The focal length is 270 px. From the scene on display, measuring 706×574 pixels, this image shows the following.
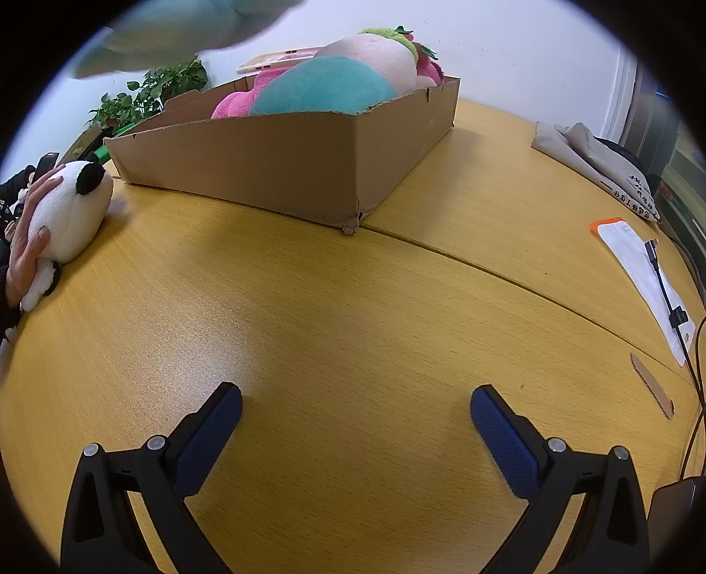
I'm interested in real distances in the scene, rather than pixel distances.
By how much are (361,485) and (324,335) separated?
74mm

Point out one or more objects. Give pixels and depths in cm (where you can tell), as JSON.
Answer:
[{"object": "white panda plush", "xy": [71, 212]}, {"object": "shallow cardboard box", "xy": [282, 168], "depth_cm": 15.5}, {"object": "blue plush", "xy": [176, 26]}, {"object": "cardboard strip", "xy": [654, 386]}, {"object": "white packet", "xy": [639, 261]}]

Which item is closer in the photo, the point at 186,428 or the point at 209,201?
the point at 186,428

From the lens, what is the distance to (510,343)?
0.423ft

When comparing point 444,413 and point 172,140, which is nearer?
point 444,413

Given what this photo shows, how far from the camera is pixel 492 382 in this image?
0.384 ft

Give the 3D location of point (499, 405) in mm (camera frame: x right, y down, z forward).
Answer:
(54, 37, 85)

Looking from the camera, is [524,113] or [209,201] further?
[524,113]

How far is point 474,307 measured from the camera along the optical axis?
14.4 cm

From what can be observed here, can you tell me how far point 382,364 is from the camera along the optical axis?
0.12m

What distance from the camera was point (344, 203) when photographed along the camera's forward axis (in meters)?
0.17

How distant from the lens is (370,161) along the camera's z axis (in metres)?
0.15

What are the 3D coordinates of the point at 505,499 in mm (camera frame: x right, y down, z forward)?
(66, 86, 82)

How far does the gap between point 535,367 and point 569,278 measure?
93 millimetres

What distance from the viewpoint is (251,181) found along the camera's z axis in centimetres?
17.7

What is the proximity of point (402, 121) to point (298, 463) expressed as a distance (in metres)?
0.22

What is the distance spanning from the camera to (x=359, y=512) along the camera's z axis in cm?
8.5

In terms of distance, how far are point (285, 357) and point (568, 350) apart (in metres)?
0.16
